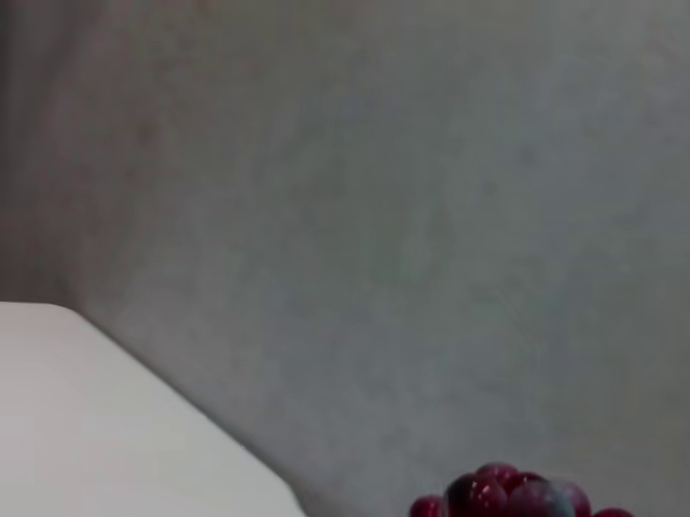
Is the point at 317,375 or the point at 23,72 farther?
the point at 23,72

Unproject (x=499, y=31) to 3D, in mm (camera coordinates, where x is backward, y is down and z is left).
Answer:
(-583, -202, -131)

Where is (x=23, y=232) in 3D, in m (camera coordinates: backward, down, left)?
(-0.961, -0.041, 0.479)

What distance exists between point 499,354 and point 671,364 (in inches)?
5.20

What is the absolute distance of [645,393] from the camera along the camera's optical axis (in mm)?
497

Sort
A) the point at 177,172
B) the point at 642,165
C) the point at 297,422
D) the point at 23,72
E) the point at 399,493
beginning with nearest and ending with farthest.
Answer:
the point at 642,165, the point at 399,493, the point at 297,422, the point at 177,172, the point at 23,72

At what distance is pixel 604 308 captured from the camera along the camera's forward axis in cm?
51.7

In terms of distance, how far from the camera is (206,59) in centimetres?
78.8

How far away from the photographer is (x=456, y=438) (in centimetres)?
57.9

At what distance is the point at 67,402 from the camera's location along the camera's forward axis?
628 mm

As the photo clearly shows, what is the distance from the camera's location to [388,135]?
641 millimetres

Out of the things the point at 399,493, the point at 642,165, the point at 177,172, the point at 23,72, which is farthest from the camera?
the point at 23,72

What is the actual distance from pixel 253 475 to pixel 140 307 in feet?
0.946

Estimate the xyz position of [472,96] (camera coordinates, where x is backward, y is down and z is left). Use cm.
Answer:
(-59.4, -14.8, -10.9)

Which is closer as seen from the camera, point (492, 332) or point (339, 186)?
point (492, 332)

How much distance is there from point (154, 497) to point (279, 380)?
18.7cm

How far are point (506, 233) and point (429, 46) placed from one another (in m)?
0.196

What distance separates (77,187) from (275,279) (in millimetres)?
371

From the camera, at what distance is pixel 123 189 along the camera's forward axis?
0.850 m

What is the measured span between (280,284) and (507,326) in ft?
0.838

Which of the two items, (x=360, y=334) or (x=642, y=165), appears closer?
(x=642, y=165)

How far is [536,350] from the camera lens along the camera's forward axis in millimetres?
545

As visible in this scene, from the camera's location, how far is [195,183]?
78.1 cm
